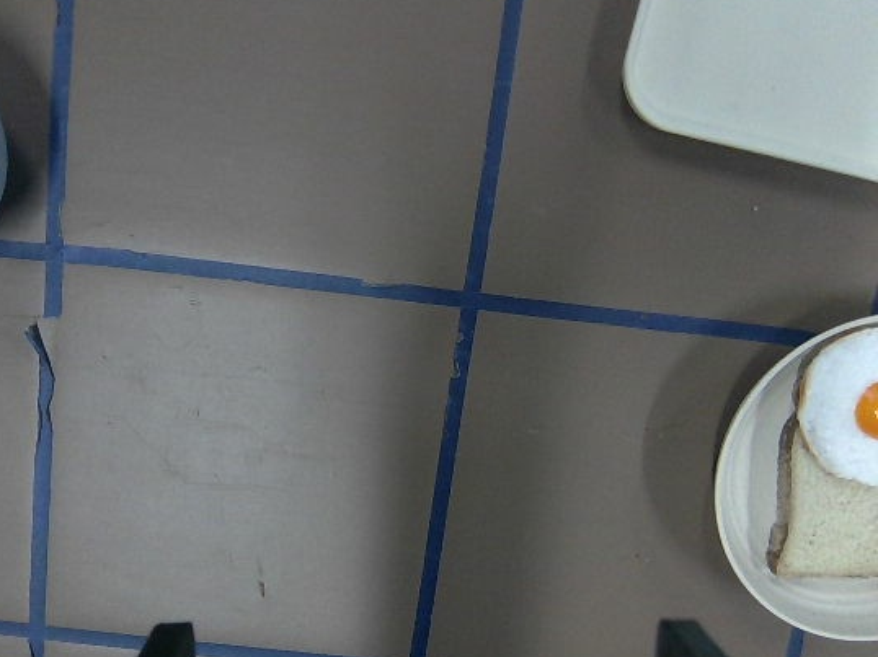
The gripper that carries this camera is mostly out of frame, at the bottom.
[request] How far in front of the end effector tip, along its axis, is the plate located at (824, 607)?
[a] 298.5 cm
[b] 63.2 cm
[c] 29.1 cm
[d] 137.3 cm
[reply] c
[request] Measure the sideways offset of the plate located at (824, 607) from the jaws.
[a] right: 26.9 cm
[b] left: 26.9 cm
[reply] a
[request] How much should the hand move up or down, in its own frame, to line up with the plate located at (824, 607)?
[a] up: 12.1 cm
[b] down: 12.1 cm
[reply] b
